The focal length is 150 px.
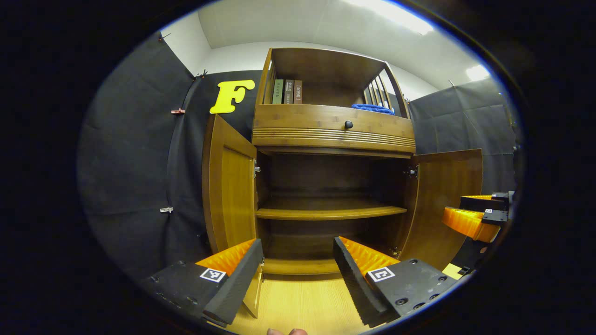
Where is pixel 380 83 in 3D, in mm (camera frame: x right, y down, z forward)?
(470, -551, 602)

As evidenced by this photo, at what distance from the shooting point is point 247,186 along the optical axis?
1.142 feet

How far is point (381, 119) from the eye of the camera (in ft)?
1.389

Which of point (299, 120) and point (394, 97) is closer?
point (299, 120)

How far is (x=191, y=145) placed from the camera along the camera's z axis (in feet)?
2.538

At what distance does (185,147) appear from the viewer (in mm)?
761

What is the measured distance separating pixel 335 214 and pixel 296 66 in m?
0.819

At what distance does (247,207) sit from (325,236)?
0.631 meters

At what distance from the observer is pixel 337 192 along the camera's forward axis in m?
0.771

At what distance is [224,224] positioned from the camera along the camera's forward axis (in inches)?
6.87

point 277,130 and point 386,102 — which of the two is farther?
point 386,102

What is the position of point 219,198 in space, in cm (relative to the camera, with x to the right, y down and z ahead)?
(-9.6, 4.1, 16.5)

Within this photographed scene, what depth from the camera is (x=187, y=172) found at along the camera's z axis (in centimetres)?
77.5

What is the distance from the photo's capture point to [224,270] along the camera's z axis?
0.075m

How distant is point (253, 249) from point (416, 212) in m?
0.524

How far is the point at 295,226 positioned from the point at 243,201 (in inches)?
22.75

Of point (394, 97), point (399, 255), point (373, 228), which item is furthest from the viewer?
point (394, 97)

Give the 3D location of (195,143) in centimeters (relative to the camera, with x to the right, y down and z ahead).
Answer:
(-65.1, -19.6, 78.2)

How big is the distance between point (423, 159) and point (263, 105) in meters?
0.564

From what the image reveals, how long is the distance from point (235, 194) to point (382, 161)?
66.6 cm

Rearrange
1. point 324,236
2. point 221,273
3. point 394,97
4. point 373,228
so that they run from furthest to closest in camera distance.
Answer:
1. point 394,97
2. point 324,236
3. point 373,228
4. point 221,273

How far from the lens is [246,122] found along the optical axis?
0.850m
